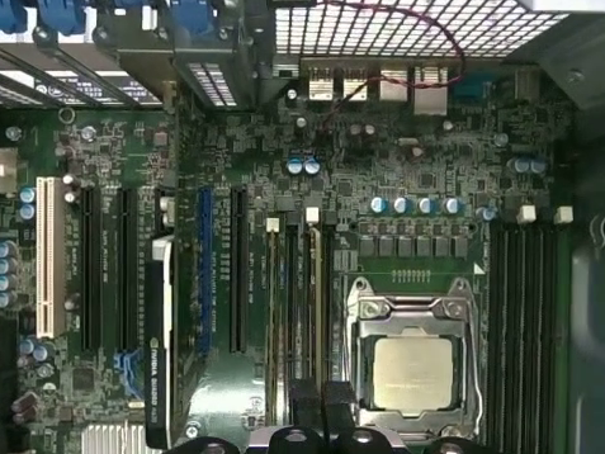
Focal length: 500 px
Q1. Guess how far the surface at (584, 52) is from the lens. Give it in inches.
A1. Maybe 8.0 inches.

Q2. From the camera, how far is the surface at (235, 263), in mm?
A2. 272 millimeters.

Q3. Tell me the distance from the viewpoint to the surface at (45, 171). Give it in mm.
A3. The camera is 271 millimeters from the surface at (45, 171).

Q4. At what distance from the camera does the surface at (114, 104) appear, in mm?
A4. Looks like 261 millimeters.

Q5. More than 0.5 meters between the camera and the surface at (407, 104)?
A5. no

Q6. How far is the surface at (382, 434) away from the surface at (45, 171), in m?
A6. approx 0.235 meters

